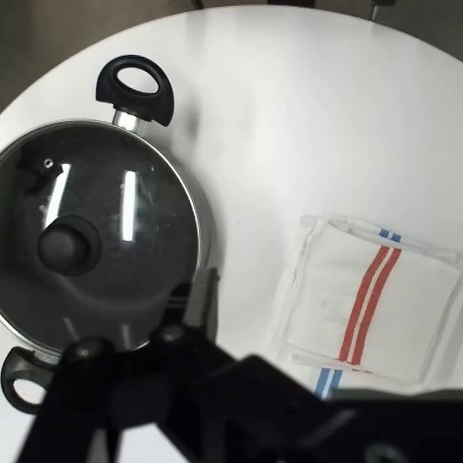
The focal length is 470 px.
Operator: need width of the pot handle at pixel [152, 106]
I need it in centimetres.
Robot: Approx. 5.4 cm.
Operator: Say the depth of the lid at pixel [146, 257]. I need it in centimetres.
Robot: Approx. 58.3 cm.
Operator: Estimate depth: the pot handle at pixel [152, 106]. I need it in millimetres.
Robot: Approx. 452 mm.
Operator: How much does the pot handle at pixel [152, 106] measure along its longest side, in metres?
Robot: Approx. 0.076 m.
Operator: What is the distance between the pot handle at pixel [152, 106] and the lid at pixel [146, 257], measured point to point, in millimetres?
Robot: Approx. 204 mm.
